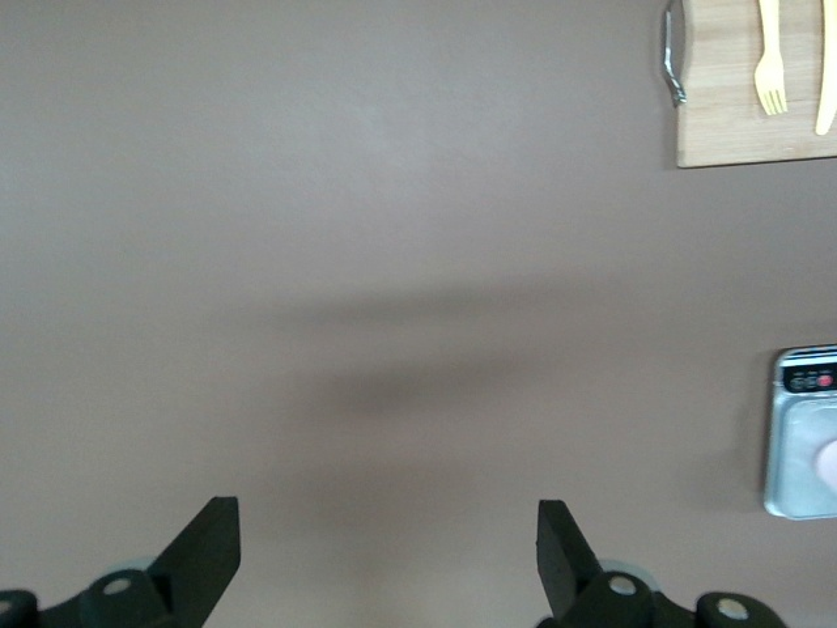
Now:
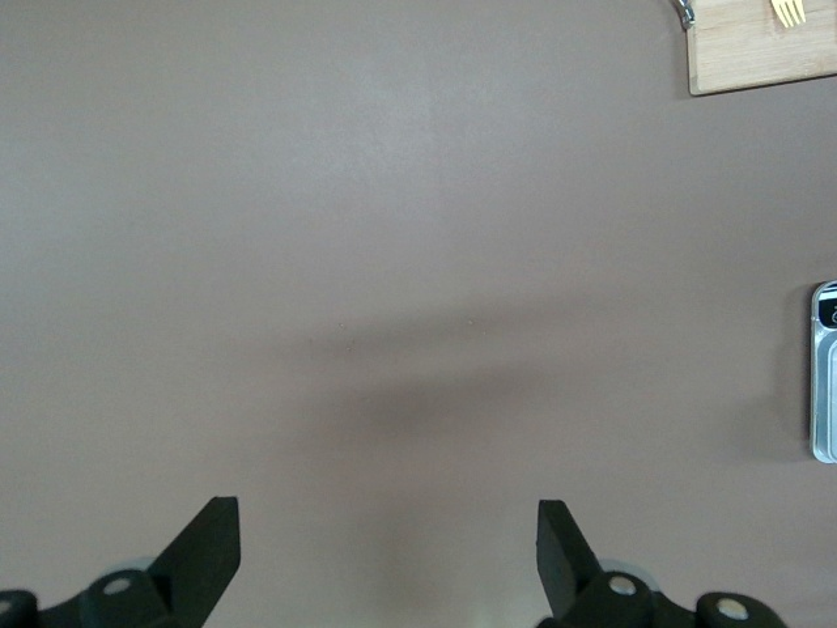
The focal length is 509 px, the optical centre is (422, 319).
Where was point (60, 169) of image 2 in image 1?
[59, 192]
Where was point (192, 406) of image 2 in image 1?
[178, 429]
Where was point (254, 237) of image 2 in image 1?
[249, 272]
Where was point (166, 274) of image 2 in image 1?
[159, 301]
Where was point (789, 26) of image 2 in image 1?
[771, 113]
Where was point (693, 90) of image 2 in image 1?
[680, 163]
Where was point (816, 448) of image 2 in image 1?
[769, 501]
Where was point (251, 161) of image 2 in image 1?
[251, 199]
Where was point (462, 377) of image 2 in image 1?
[442, 417]
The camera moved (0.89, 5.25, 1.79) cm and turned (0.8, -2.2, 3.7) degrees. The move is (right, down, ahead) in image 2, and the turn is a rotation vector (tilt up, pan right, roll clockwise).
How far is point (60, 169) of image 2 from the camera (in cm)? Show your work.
Match in image 1: (59, 192)
Lens distortion: small
Corrected for the turn = (59, 192) rotated by (-0.8, 2.2, -3.7) degrees = (82, 225)
Disparity in y = 225 - 169 = 56 px
Pixels from centre = 225 - 319 = -94 px
Depth = (focal length * move down - pixels from centre * move ahead) / disparity = (509 * 5.25 - (-94) * 1.79) / 56 = (2672.25 - (-168.26)) / 56 = 2840.51 / 56 = 50.7 cm
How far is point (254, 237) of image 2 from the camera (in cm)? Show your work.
Match in image 1: (249, 272)
Lens distortion: small
Corrected for the turn = (249, 272) rotated by (-0.8, 2.2, -3.7) degrees = (268, 290)
Disparity in y = 290 - 237 = 53 px
Pixels from centre = 290 - 319 = -29 px
Depth = (focal length * move down - pixels from centre * move ahead) / disparity = (509 * 5.25 - (-29) * 1.79) / 53 = (2672.25 - (-51.91)) / 53 = 2724.16 / 53 = 51.4 cm
